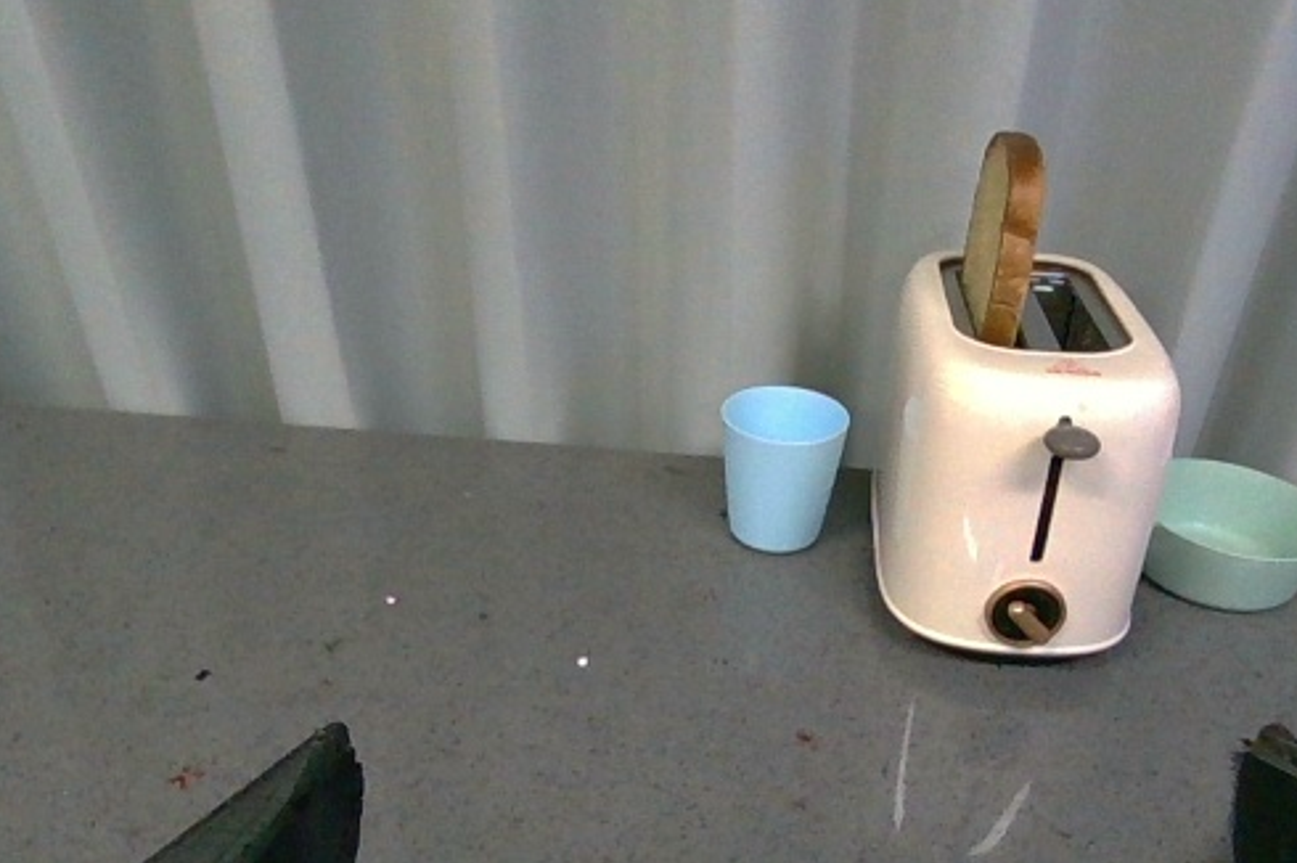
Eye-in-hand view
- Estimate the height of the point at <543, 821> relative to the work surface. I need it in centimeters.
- 0.0 centimeters
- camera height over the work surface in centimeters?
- 34.6 centimeters
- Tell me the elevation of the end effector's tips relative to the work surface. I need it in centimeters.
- 27.4 centimeters
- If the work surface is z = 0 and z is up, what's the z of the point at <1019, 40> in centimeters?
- 27.8 centimeters
